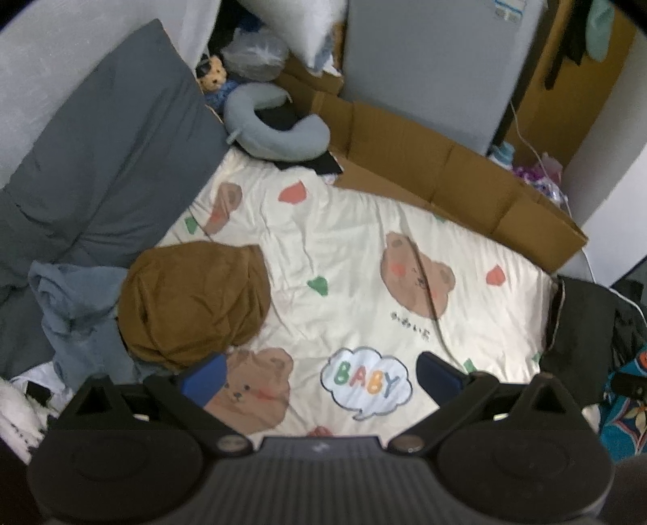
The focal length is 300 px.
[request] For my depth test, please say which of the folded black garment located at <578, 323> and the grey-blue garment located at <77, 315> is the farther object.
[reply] The folded black garment.
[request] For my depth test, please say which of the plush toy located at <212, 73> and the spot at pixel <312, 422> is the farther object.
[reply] The plush toy located at <212, 73>.
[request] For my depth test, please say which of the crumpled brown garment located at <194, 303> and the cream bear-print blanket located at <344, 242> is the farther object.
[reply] The cream bear-print blanket.
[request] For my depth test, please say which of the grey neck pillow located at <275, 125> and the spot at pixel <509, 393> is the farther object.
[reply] The grey neck pillow located at <275, 125>.
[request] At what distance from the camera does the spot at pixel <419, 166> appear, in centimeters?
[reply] 78 centimeters.
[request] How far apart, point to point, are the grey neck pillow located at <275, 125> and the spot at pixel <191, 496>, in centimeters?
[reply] 84 centimeters.
